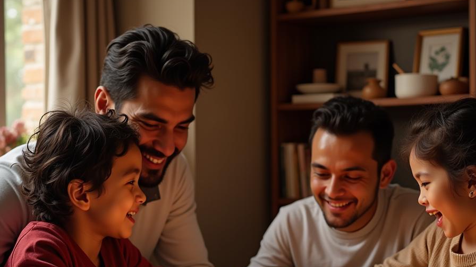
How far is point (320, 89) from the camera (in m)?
3.543
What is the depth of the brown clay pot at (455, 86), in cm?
310.7
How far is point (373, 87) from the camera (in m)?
3.363
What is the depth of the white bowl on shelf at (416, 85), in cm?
321.7
